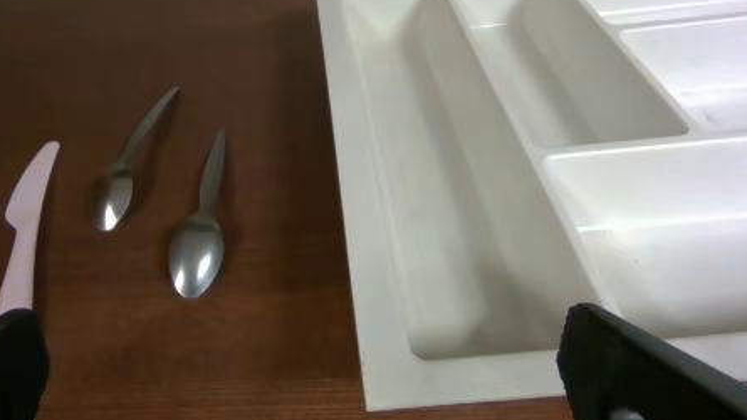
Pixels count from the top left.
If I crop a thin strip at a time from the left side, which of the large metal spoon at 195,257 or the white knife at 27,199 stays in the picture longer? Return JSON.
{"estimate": "the large metal spoon"}
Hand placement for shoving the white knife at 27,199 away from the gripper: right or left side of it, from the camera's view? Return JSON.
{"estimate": "right"}
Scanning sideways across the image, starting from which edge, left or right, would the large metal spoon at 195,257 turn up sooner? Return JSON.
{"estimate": "left"}
